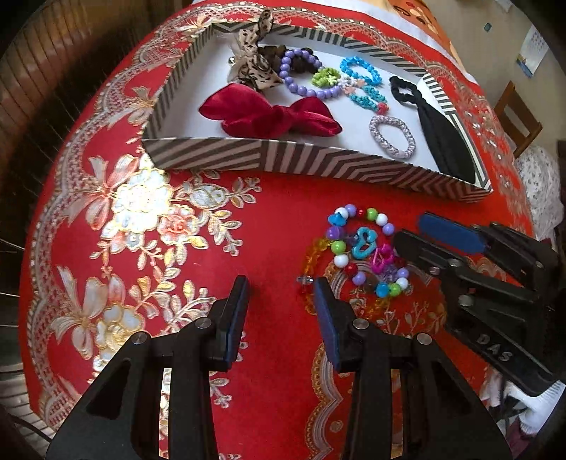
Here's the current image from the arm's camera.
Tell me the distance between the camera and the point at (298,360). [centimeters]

12.1 centimeters

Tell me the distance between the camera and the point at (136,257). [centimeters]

12.5 centimeters

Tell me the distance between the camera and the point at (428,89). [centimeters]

22.3 centimeters

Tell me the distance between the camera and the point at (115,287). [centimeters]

11.6 centimeters

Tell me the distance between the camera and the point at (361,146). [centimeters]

17.4 centimeters

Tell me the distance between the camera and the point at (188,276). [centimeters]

12.7 centimeters

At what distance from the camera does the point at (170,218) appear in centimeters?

13.5 centimeters

